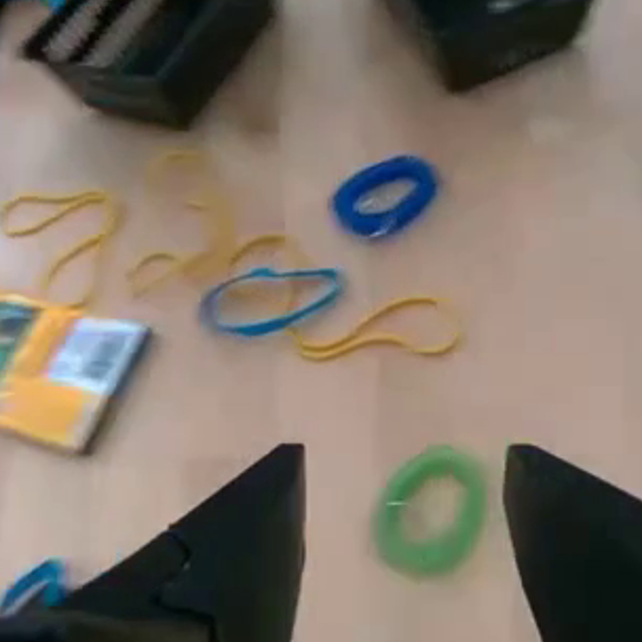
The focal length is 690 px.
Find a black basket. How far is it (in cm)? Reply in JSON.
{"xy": [144, 43], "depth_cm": 46.7}
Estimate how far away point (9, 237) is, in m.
0.42
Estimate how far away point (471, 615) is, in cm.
26.7
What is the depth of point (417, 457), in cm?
30.0
